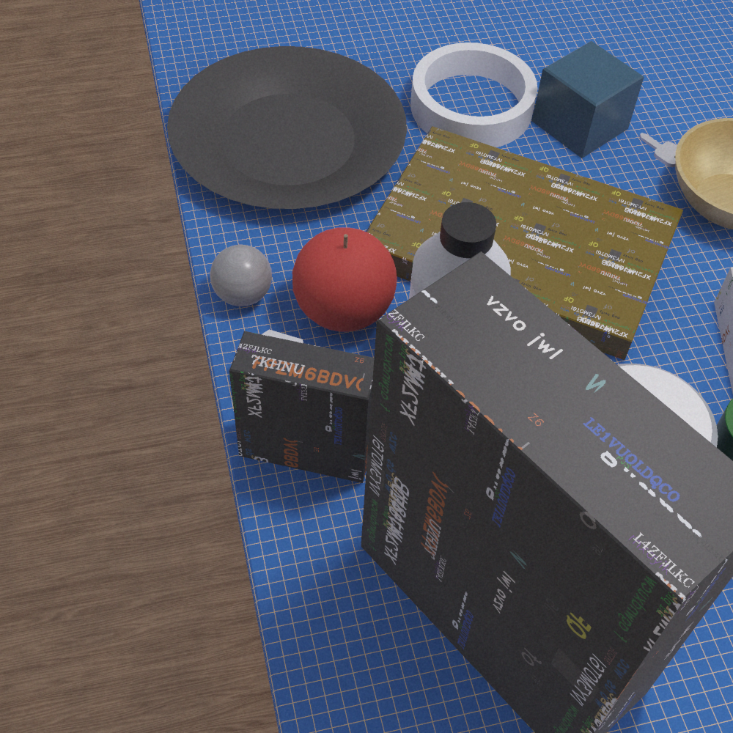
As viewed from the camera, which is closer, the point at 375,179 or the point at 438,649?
the point at 438,649

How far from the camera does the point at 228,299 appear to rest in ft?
2.246

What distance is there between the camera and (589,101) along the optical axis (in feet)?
2.489

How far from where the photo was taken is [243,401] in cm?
58.7

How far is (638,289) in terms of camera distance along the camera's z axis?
69.8cm

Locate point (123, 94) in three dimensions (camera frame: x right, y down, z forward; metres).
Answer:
(-0.500, -0.558, 2.208)

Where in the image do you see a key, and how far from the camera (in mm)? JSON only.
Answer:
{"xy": [661, 150], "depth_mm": 802}

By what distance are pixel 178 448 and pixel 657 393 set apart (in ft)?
4.159

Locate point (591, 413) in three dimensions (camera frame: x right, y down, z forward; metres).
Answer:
(0.087, 0.018, 0.415)

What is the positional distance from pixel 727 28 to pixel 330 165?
1.226 ft

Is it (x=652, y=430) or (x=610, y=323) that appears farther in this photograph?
(x=610, y=323)

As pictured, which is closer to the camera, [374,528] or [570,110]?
[374,528]

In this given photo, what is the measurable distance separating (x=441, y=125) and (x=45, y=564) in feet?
3.527

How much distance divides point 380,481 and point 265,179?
0.315 m

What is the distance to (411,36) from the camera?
875mm

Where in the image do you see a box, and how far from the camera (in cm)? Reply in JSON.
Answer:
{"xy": [539, 501], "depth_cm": 41.3}

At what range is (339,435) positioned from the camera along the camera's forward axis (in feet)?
1.945

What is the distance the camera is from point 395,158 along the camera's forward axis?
30.06 inches

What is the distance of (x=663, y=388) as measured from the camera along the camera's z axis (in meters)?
0.543
